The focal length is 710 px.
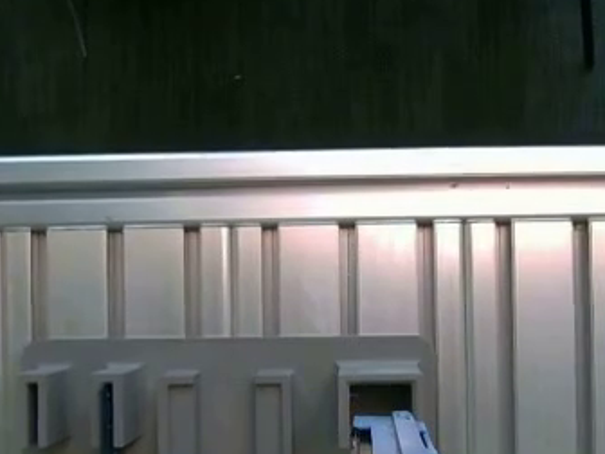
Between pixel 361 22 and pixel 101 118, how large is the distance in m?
0.463

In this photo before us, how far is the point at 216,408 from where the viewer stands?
0.349 m

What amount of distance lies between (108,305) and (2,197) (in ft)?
0.258

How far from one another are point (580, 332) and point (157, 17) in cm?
105.8

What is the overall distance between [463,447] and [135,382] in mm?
165

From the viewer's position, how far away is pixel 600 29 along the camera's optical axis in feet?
3.928

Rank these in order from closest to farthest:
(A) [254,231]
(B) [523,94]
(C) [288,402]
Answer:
(C) [288,402] < (A) [254,231] < (B) [523,94]

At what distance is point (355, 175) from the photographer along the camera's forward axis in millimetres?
365

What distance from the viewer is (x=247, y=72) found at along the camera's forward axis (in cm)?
122.8

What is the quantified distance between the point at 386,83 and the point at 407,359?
0.919 metres

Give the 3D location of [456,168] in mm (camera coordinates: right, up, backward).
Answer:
(79, 30, -360)

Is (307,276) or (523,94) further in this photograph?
(523,94)

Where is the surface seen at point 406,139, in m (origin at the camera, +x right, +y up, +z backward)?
(0.175, 0.145, -1.197)

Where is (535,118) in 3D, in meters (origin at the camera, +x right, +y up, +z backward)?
(0.393, 0.183, -1.186)

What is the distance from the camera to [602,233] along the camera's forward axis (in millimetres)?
352

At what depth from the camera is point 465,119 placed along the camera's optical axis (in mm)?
1193

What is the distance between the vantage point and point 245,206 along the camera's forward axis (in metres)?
0.368

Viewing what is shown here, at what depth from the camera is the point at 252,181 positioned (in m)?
0.369

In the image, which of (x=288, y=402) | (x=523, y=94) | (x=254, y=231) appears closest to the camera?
(x=288, y=402)

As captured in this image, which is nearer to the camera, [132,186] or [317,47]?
[132,186]

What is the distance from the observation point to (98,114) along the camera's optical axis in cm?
124.1

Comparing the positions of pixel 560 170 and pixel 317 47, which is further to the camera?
pixel 317 47

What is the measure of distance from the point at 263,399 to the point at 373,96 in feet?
3.039
